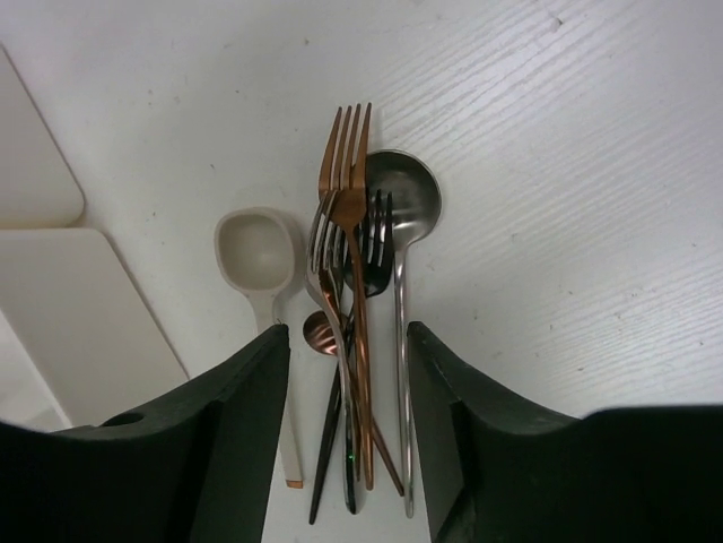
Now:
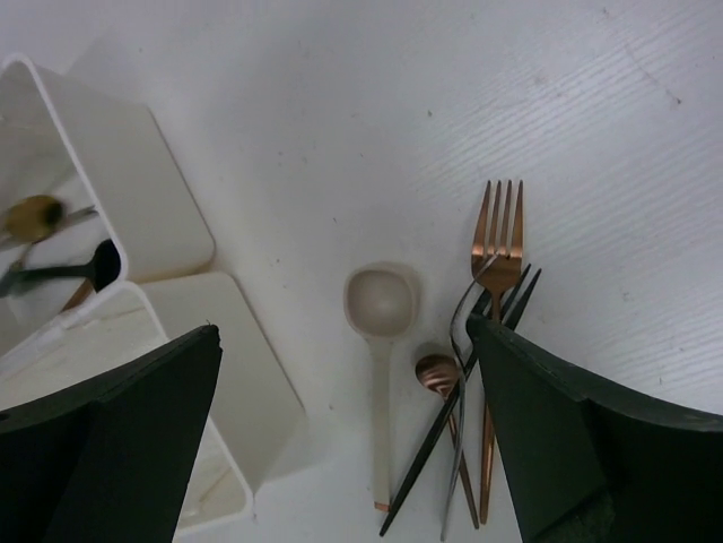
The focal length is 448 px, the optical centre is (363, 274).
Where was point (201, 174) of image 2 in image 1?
[65, 119]
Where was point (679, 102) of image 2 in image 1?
[560, 23]
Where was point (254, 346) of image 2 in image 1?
[125, 309]
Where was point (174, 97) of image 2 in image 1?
[27, 28]
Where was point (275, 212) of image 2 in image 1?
[147, 159]
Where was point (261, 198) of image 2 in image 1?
[132, 144]
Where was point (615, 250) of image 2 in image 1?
[502, 187]
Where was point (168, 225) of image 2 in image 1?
[15, 170]
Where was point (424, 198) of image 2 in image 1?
[304, 137]
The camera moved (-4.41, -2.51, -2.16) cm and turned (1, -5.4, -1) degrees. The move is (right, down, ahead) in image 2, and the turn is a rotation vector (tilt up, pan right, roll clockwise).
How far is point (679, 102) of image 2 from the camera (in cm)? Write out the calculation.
In image 1: (560, 23)
Lens distortion: small
With the camera's turn undone = (560, 23) rotated by (-1, 5.4, 1) degrees = (615, 25)
Disparity in y = 25 - 102 = -77 px
Pixels from centre = 25 - 274 = -249 px
Depth = (focal length × move down - pixels from centre × move ahead) / disparity = (448 × (-2.51) - (-249) × (-2.16)) / (-77) = (-1124.48 - 537.84) / (-77) = -1662.32 / (-77) = 21.6 cm
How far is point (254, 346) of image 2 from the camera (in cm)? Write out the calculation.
In image 1: (125, 309)
Lens distortion: small
With the camera's turn undone = (125, 309) rotated by (-1, 5.4, 1) degrees = (176, 312)
Disparity in x = 176 - 254 = -78 px
Pixels from centre = 176 - 363 = -187 px
Depth = (focal length × move right - pixels from centre × move ahead) / disparity = (448 × (-4.41) - (-187) × (-2.16)) / (-78) = (-1975.68 - 403.92) / (-78) = -2379.6 / (-78) = 30.5 cm
